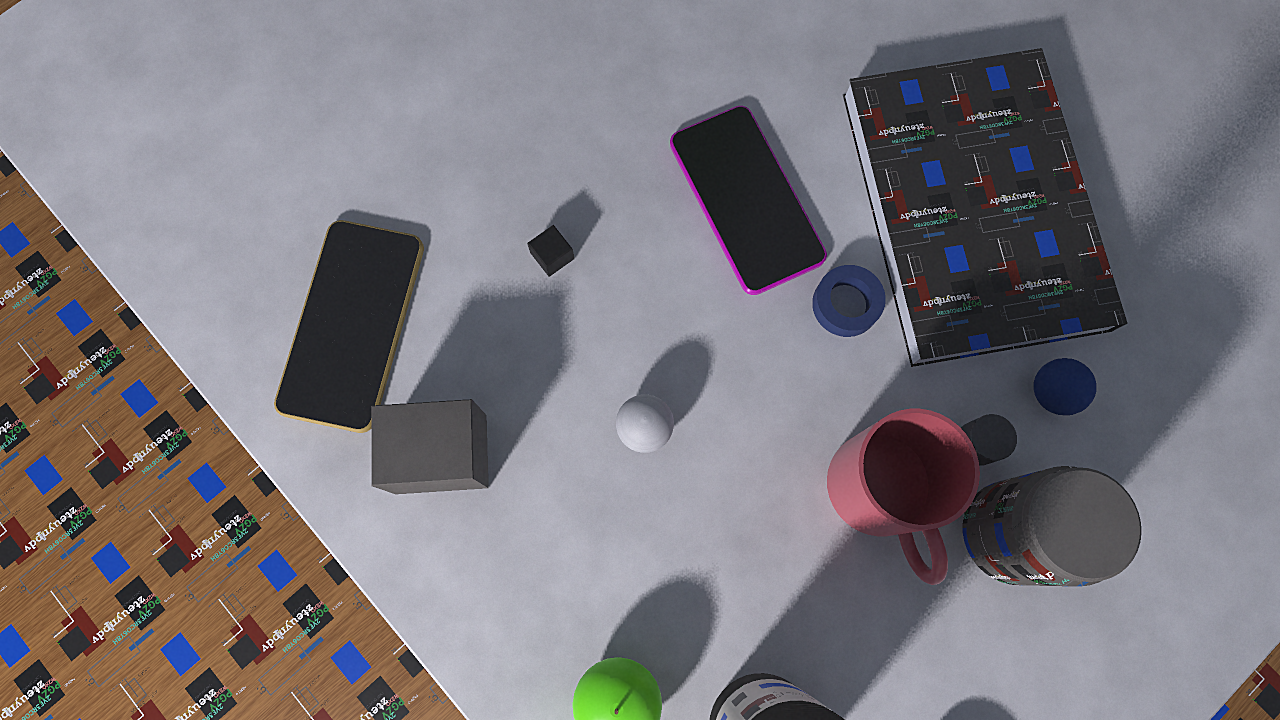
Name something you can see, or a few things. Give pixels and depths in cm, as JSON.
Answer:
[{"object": "jar", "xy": [1053, 528], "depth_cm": 56.7}, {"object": "phone", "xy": [349, 326], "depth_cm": 70.7}]

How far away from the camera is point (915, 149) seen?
28.54 inches

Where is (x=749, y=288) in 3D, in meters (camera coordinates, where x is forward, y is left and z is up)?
(0.716, -0.085, 0.056)

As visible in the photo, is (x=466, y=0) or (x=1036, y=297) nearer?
(x=1036, y=297)

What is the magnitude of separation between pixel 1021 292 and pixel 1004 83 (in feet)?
0.575

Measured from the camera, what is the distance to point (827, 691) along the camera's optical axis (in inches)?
25.82

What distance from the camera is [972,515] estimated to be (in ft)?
2.168

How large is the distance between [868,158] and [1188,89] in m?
0.285

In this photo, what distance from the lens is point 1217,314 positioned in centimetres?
72.2

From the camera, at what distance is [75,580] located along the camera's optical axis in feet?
4.363

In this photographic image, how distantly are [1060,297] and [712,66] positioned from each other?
1.092 ft

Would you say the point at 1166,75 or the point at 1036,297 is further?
the point at 1166,75

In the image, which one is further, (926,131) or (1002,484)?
(926,131)

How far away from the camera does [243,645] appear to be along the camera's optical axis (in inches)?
51.60

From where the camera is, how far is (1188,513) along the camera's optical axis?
0.686m

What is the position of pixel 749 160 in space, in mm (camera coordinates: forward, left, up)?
(741, -88, 160)

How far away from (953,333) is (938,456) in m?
0.099

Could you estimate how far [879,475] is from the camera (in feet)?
2.255
